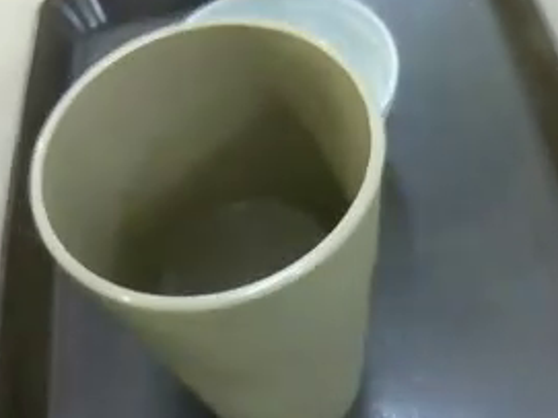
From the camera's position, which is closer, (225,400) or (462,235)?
(225,400)

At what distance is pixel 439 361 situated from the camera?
30.7 cm

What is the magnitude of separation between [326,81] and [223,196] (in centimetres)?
7.3

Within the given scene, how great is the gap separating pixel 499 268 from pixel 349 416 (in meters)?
0.096

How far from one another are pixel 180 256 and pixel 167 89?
0.069m

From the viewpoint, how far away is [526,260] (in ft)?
1.077

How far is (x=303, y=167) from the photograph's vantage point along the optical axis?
0.239 metres

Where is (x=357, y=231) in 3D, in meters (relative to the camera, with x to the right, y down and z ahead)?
(0.017, 0.005, 0.164)

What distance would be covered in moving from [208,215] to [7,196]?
0.513ft

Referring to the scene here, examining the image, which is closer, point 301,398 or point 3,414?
point 301,398

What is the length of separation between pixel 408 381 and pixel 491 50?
0.197 m

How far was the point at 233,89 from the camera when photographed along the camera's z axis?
21.4 centimetres

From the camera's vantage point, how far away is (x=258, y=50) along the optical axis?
20.1cm

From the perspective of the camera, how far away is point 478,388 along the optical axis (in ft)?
0.978

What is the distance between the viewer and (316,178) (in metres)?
0.239

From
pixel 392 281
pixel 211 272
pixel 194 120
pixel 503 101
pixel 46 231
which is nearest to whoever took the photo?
pixel 46 231

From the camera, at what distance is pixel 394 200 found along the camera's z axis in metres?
0.354

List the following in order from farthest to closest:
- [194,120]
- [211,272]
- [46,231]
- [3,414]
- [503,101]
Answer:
[503,101]
[3,414]
[211,272]
[194,120]
[46,231]

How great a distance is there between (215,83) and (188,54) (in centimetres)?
1.4

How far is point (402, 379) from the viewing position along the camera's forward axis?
0.999 ft

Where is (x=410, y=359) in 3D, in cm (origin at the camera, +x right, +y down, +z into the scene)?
(5.6, 6.3, 30.9)

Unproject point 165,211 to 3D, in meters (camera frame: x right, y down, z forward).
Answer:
(-0.036, 0.000, 0.240)

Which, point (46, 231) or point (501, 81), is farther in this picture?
point (501, 81)
